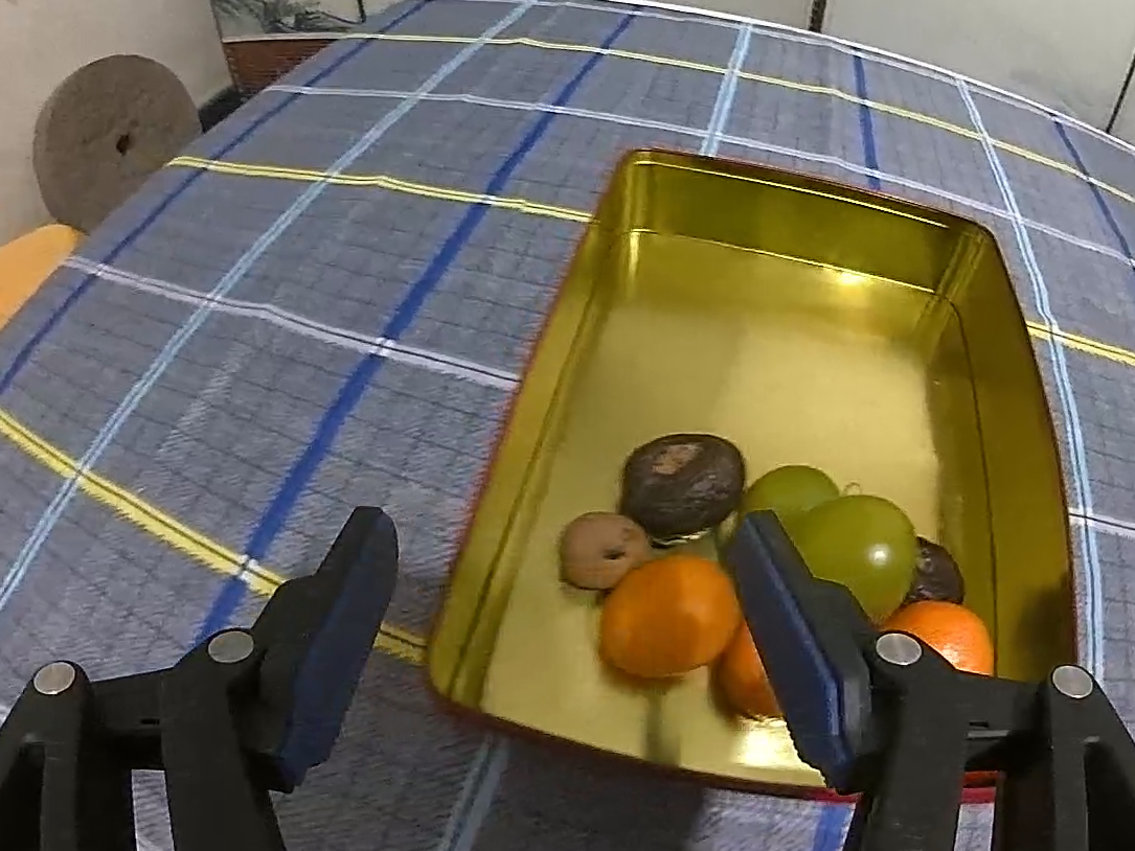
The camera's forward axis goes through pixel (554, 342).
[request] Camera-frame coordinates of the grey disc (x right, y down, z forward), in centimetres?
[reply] -102.8, -54.5, 117.6
